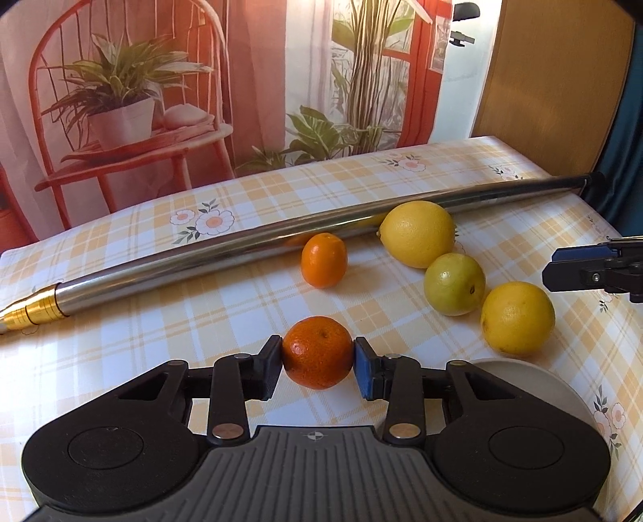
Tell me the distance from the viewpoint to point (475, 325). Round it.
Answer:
around 20cm
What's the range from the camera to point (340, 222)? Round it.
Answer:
around 24cm
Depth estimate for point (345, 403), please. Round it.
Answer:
around 16cm
